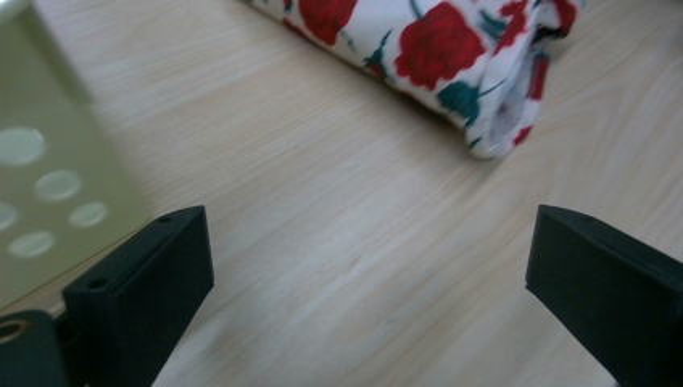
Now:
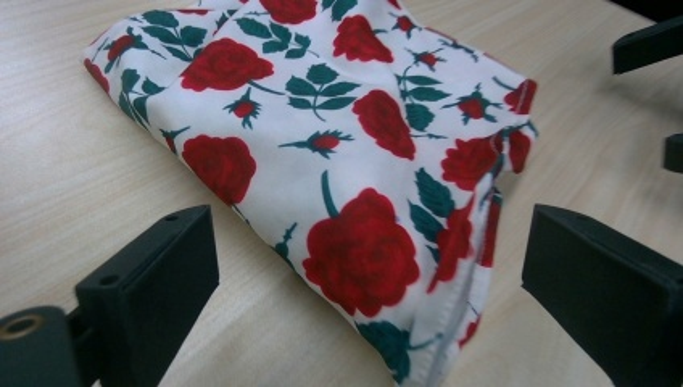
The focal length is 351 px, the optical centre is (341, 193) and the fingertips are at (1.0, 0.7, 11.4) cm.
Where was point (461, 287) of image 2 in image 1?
[519, 50]
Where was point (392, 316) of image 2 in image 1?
[466, 76]
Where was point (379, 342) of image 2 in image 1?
[455, 98]
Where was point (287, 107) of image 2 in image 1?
out of view
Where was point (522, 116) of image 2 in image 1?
out of view
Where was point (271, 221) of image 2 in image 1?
[371, 33]
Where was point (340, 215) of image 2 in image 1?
[425, 17]
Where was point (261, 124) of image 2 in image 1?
out of view
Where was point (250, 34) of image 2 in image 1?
out of view
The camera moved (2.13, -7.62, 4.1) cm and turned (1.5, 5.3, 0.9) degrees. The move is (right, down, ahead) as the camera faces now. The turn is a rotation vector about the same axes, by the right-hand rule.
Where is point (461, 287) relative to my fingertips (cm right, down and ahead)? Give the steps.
Same point in image 1: (519, 50)
Lens distortion: small
With the camera's turn undone = (519, 50) rotated by (-1.5, -5.3, -0.9) degrees = (476, 64)
Parallax in y = 64 - 287 = -223 px
Pixels from centre = 64 - 193 = -129 px
Depth = (focal length × move down - pixels from centre × move ahead) / parallax = (351 × (-7.62) - (-129) × 4.1) / (-223) = (-2674.62 - (-528.9)) / (-223) = -2145.72 / (-223) = 9.6 cm
Right of the camera = (x - centre x) × depth / focal length = (461 - 341) × 9.6 / 351 = 3.3 cm
Down from the camera = (y - centre y) × depth / focal length = (287 - 193) × 9.6 / 351 = 2.6 cm
From the fingertips = (right, down, depth) - fingertips = (3.3, 2.6, 9.6) - (1.0, 0.7, 11.4) = (2.3, 1.9, -1.8) cm
Between the fingers? maybe
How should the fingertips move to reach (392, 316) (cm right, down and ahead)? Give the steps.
Same point in image 1: (466, 76)
Lens distortion: small
With the camera's turn undone = (466, 76) rotated by (-1.5, -5.3, -0.9) degrees = (428, 88)
Parallax in y = 88 - 316 = -228 px
Pixels from centre = 88 - 193 = -105 px
Depth = (focal length × move down - pixels from centre × move ahead) / parallax = (351 × (-7.62) - (-105) × 4.1) / (-228) = (-2674.62 - (-430.5)) / (-228) = -2244.12 / (-228) = 9.8 cm
Right of the camera = (x - centre x) × depth / focal length = (392 - 341) × 9.8 / 351 = 1.4 cm
Down from the camera = (y - centre y) × depth / focal length = (316 - 193) × 9.8 / 351 = 3.4 cm
From the fingertips = (right, down, depth) - fingertips = (1.4, 3.4, 9.8) - (1.0, 0.7, 11.4) = (0.4, 2.7, -1.6) cm
Between the fingers? no
